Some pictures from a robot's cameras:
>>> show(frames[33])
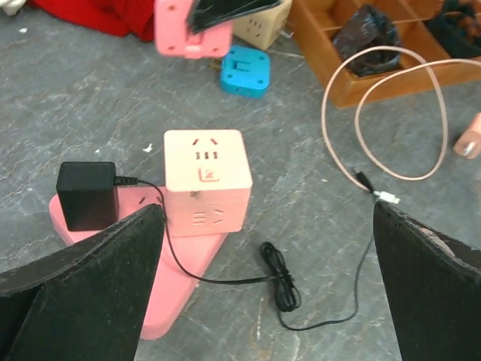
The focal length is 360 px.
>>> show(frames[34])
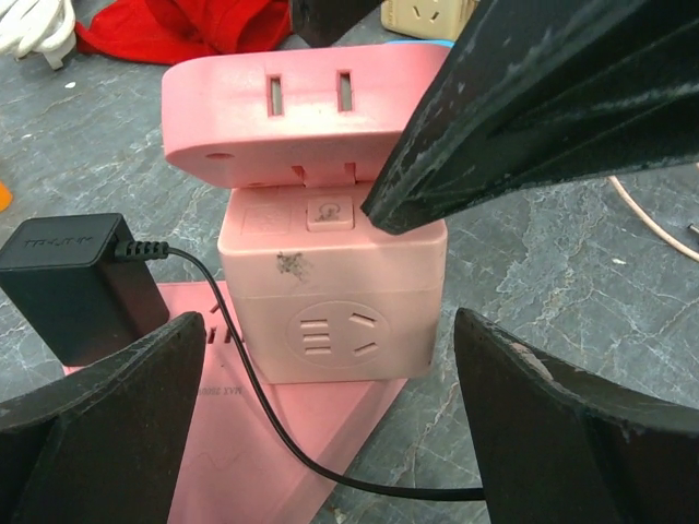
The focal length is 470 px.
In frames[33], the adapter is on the left.
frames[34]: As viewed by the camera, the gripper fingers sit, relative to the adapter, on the right.
